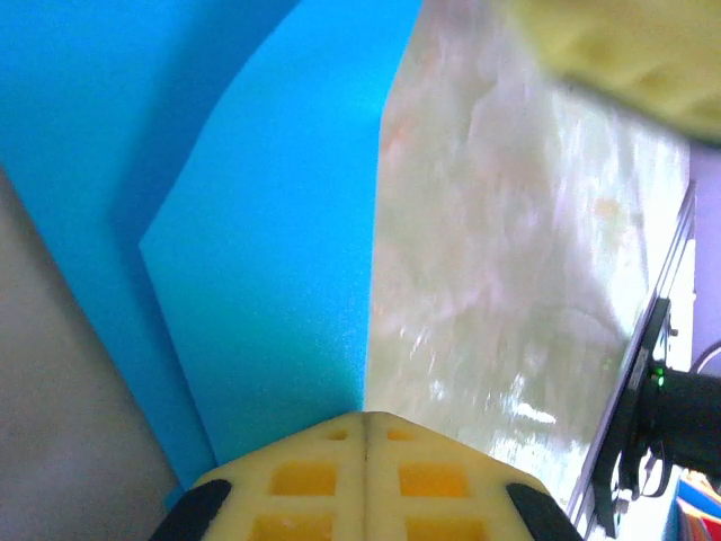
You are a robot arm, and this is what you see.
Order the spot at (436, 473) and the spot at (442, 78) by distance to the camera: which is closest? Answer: the spot at (436, 473)
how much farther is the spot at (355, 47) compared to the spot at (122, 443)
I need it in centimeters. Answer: 2.1 centimetres
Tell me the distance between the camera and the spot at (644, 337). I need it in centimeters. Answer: 35.1 centimetres
